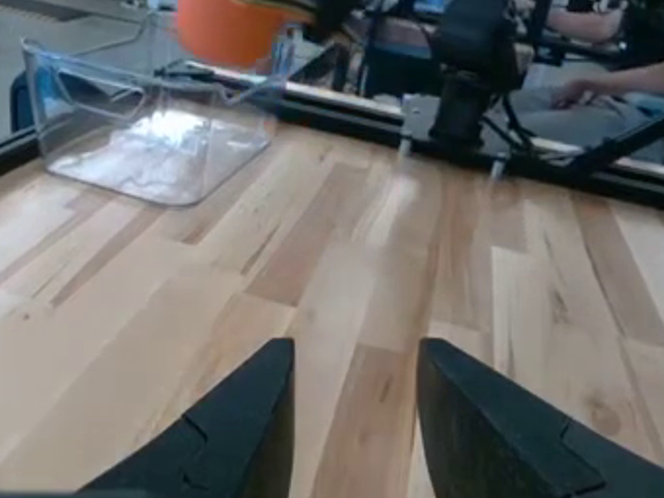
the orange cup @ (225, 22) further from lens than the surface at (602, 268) No
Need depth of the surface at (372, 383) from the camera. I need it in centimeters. 37.0 centimeters
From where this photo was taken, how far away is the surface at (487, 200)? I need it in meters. 0.660 meters
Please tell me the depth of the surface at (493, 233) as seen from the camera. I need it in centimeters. 58.8 centimeters
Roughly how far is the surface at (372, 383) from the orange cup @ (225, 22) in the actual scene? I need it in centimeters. 25.5 centimeters
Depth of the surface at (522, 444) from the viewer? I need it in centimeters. 7.0 centimeters
